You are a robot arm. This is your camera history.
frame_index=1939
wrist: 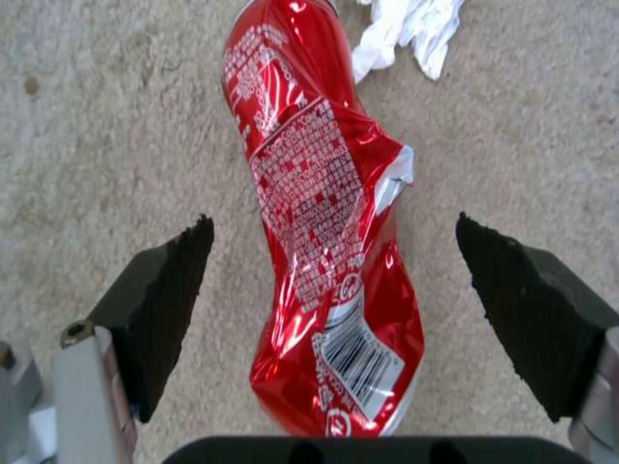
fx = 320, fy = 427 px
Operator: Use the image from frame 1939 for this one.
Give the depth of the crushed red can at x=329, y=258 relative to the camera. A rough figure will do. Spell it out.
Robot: ten centimetres
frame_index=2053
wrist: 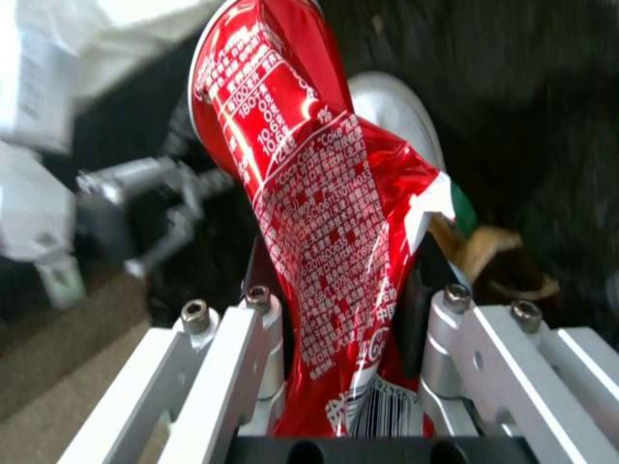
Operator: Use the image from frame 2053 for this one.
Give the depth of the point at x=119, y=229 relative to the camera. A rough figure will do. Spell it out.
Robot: twenty centimetres
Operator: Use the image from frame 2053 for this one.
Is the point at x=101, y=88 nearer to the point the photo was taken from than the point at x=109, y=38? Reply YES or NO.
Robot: NO
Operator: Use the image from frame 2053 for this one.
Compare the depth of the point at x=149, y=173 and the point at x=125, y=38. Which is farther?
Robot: the point at x=125, y=38
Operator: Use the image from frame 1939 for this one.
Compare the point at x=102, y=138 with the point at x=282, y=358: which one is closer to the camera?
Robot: the point at x=282, y=358
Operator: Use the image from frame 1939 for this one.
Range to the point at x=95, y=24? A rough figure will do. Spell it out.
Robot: fifteen centimetres
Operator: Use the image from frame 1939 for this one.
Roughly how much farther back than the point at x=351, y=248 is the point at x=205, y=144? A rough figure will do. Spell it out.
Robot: five centimetres
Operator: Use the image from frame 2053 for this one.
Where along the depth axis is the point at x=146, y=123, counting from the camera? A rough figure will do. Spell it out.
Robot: forty-four centimetres
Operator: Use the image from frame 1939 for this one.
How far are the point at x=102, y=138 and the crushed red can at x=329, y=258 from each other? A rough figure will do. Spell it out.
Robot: twelve centimetres
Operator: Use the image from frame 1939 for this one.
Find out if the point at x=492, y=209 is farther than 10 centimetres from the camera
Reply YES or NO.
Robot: YES
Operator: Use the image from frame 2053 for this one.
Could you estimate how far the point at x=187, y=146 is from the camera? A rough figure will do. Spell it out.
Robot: twenty-two centimetres
